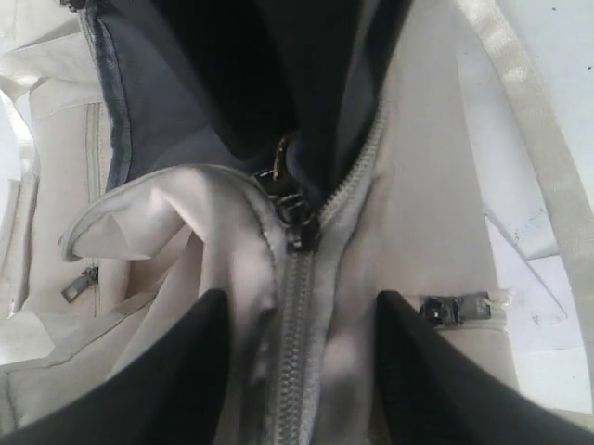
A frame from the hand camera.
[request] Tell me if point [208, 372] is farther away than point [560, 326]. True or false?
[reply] False
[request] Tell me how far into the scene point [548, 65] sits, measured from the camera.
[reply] Approximately 26.4 cm
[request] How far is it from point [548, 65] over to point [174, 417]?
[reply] Approximately 27.6 cm
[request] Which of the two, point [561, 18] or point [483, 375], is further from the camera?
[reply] Point [561, 18]
